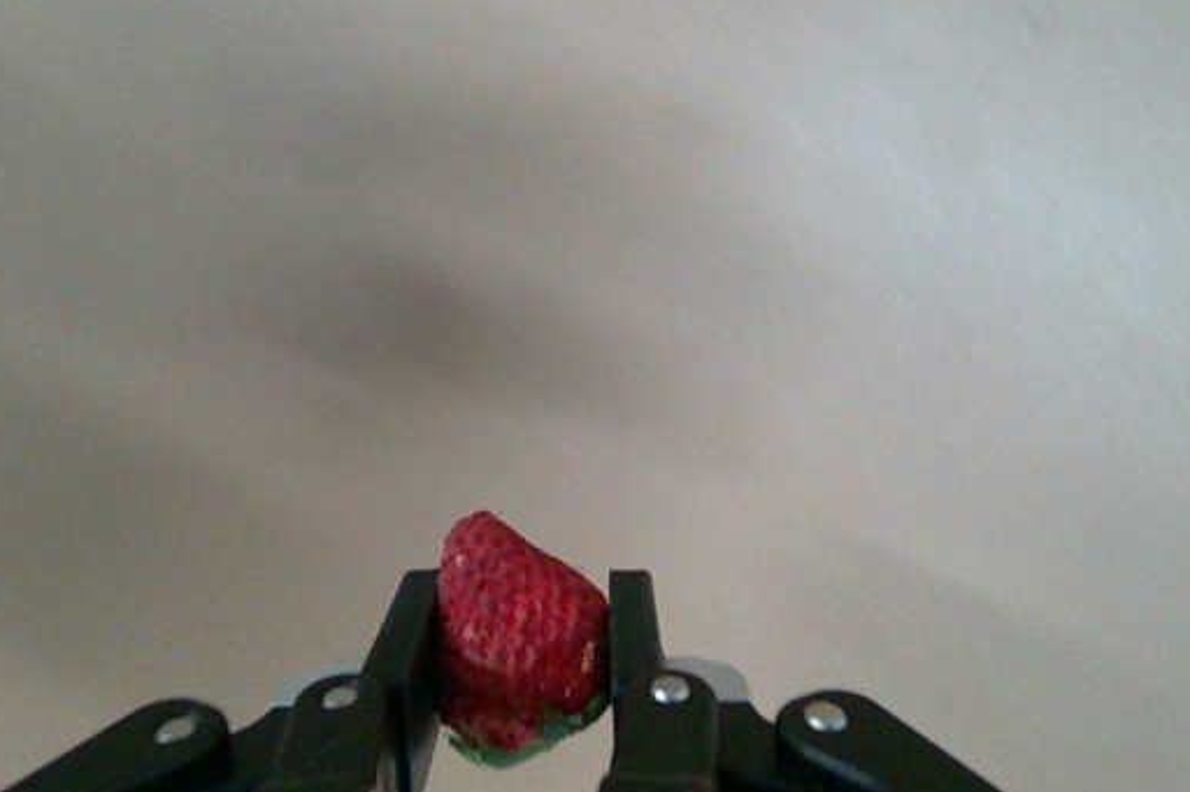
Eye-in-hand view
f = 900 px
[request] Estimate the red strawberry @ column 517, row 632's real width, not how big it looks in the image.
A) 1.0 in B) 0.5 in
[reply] A) 1.0 in
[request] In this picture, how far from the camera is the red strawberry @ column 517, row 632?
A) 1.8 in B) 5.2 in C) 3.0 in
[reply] B) 5.2 in
